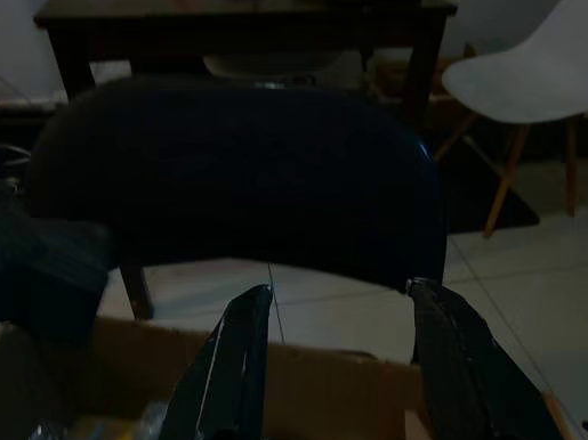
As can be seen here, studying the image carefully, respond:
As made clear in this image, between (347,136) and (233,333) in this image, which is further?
(347,136)

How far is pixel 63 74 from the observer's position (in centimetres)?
77.0

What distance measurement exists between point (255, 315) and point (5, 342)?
39.3 centimetres

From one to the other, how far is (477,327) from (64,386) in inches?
18.74

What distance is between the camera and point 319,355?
1.230 ft

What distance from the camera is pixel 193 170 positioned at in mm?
445

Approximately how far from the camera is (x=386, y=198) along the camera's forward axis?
1.420ft

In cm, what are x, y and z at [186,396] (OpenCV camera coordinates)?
(-1.7, 2.8, 7.4)

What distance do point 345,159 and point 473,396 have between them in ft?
1.215

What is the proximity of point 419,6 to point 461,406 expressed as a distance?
0.868 m

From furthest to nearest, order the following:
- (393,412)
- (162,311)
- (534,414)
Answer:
(162,311), (393,412), (534,414)

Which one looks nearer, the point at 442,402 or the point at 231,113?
the point at 442,402

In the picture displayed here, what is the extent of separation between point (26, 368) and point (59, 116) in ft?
0.763

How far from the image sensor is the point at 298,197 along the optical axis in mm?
445

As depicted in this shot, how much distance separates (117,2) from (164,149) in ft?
1.631

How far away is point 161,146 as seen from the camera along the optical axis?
0.443 metres

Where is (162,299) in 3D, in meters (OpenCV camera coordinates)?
(-0.323, 0.196, 1.153)

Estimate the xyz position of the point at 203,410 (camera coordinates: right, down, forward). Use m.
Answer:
(-0.014, 0.029, 0.070)

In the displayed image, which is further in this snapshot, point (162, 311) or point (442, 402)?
point (162, 311)

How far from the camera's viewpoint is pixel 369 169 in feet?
1.412

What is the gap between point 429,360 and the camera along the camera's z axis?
0.093m

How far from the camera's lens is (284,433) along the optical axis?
1.444ft

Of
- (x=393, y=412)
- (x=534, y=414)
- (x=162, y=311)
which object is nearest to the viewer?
(x=534, y=414)
